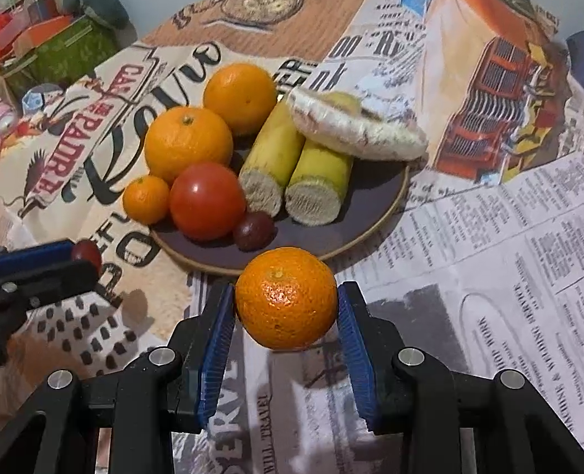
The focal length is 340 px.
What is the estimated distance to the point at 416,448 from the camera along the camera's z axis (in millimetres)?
53

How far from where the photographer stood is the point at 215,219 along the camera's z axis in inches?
7.86

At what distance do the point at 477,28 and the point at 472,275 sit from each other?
12.97 inches

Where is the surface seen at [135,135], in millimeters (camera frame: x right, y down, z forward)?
(-167, -106, 330)

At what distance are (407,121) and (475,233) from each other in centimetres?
11.7

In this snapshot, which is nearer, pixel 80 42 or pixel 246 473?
pixel 246 473

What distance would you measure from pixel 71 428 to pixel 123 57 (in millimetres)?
529

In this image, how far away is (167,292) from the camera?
209 millimetres

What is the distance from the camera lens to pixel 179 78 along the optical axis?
0.367 meters

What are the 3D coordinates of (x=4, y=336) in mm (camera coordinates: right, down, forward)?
(-107, 40, 92)

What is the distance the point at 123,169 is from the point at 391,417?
0.310 metres

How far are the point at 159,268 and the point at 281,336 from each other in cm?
14.1

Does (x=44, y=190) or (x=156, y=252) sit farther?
(x=44, y=190)

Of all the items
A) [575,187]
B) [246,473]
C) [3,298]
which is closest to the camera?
[3,298]

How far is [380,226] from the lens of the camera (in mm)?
214

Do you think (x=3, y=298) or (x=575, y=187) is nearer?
(x=3, y=298)

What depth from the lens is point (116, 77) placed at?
0.410 metres

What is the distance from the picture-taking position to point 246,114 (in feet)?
0.855

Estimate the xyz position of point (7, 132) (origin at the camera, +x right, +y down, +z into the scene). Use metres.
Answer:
(-0.795, -0.274, 0.686)

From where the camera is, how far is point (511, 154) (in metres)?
0.225

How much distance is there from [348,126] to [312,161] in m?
0.032

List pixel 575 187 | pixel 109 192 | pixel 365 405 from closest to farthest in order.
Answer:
pixel 365 405 < pixel 575 187 < pixel 109 192

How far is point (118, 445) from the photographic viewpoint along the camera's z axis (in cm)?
5.2
